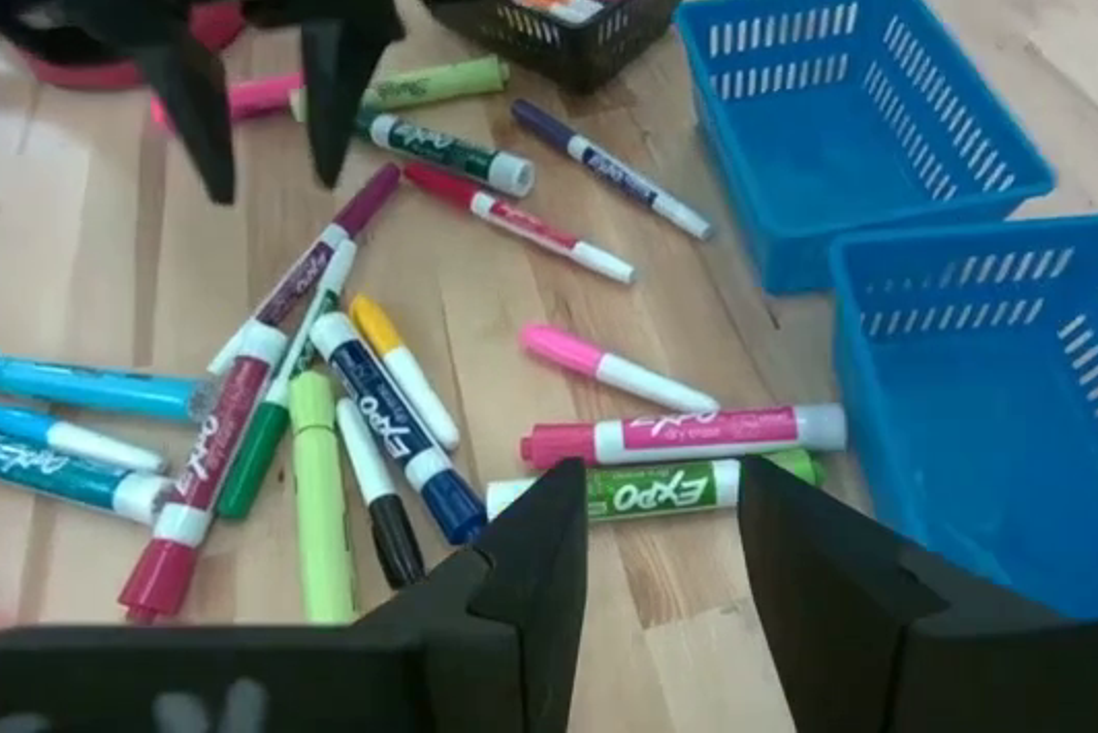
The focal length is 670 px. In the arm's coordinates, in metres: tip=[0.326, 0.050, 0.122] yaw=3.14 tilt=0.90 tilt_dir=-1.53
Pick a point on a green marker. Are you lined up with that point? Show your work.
Green marker: at (686, 486)
Spot straight below the gripper: (652, 631)
Gap right in the picture ≈ 0.014 m
Gap up in the picture ≈ 0.046 m
Picture right, in the arm's axes = (cos(yaw), sin(yaw)) = (cos(3.14), sin(3.14)) = (-1.000, 0.002)
Picture up, in the arm's axes = (-sin(yaw), cos(yaw)) = (-0.002, -1.000)
Move = gap right × picture right + gap up × picture up = 0.014 × (-1.000, 0.002) + 0.046 × (-0.002, -1.000) = (-0.014, -0.046) m
Goal = tip + move = (0.326, 0.050) + (-0.014, -0.046) = (0.312, 0.004) m
Distance to move = √((-0.014)² + (-0.046)²) = 0.048 m
Lined up (within 0.02 m)? 0.048 ≥ 0.02, so no
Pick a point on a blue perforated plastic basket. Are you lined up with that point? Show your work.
Blue perforated plastic basket: at (1053, 401)
Spot straight below the gripper: (652, 631)
Gap right in the picture ≈ 0.161 m
Gap up in the picture ≈ 0.082 m
Picture right, in the arm's axes = (cos(yaw), sin(yaw)) = (cos(3.14), sin(3.14)) = (-1.000, 0.002)
Picture up, in the arm's axes = (-sin(yaw), cos(yaw)) = (-0.002, -1.000)
Move = gap right × picture right + gap up × picture up = 0.161 × (-1.000, 0.002) + 0.082 × (-0.002, -1.000) = (-0.161, -0.082) m
Goal = tip + move = (0.326, 0.050) + (-0.161, -0.082) = (0.165, -0.032) m
Distance to move = √((-0.161)² + (-0.082)²) = 0.181 m
Lined up (within 0.02 m)? 0.181 ≥ 0.02, so no
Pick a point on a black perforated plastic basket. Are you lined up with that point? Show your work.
Black perforated plastic basket: at (580, 52)
Spot straight below the gripper: (652, 631)
Gap right in the picture ≈ -0.026 m
Gap up in the picture ≈ 0.276 m
Picture right, in the arm's axes = (cos(yaw), sin(yaw)) = (cos(3.14), sin(3.14)) = (-1.000, 0.002)
Picture up, in the arm's axes = (-sin(yaw), cos(yaw)) = (-0.002, -1.000)
Move = gap right × picture right + gap up × picture up = -0.026 × (-1.000, 0.002) + 0.276 × (-0.002, -1.000) = (0.025, -0.276) m
Goal = tip + move = (0.326, 0.050) + (0.025, -0.276) = (0.351, -0.226) m
Distance to move = √(0.025² + (-0.276)²) = 0.277 m
Lined up (within 0.02 m)? 0.277 ≥ 0.02, so no
